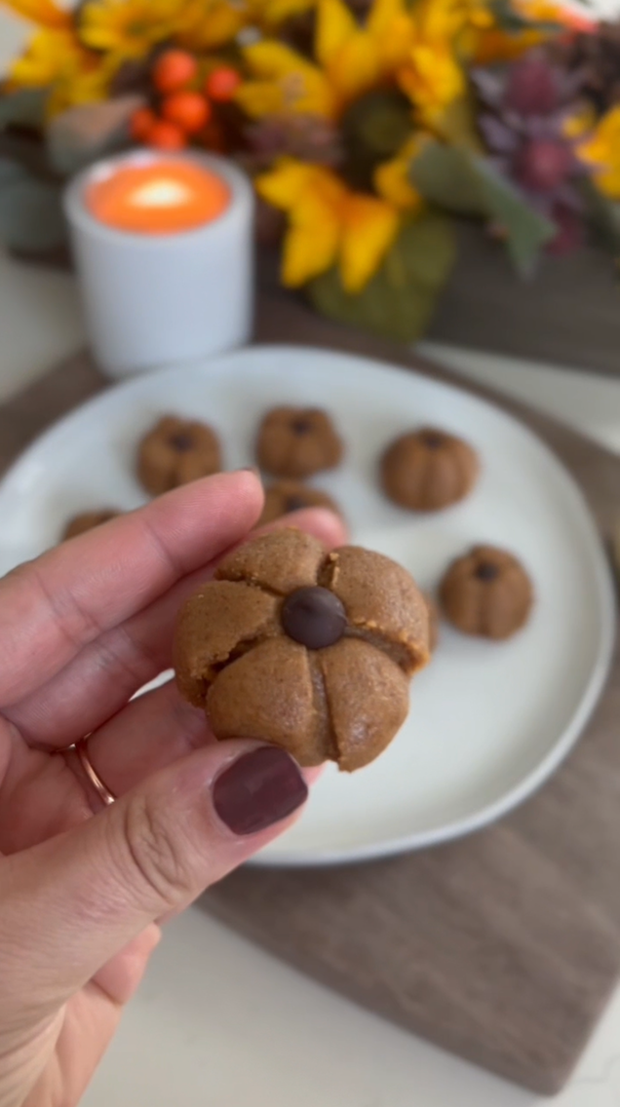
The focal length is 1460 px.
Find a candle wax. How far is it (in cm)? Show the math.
Position in the image: (157, 197)
Edge pixels: (84, 201), (229, 194)
Size in the image = √((229 − 84)² + (201 − 194)²) = 145 px
Actual size ≈ 6.3 cm
Distance = focal length × actual size / size in the image = 1460 × 6.3 / 145 = 63.4 cm
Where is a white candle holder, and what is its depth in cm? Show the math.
Position in the image: (164, 275)
Edge pixels: (117, 376), (217, 157)
Size in the image = √((217 − 117)² + (376 − 157)²) = 241 px
Actual size ≈ 10.4 cm
Distance = focal length × actual size / size in the image = 1460 × 10.4 / 241 = 63.0 cm
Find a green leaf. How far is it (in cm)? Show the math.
Position in the image: (394, 284)
Edge pixels: (339, 322), (453, 243)
Size in the image = √((453 − 339)² + (322 − 243)²) = 139 px
Actual size ≈ 6.3 cm
Distance = focal length × actual size / size in the image = 1460 × 6.3 / 139 = 66.2 cm
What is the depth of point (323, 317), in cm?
69.0
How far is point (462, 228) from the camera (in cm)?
64.0
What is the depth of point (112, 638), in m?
0.503
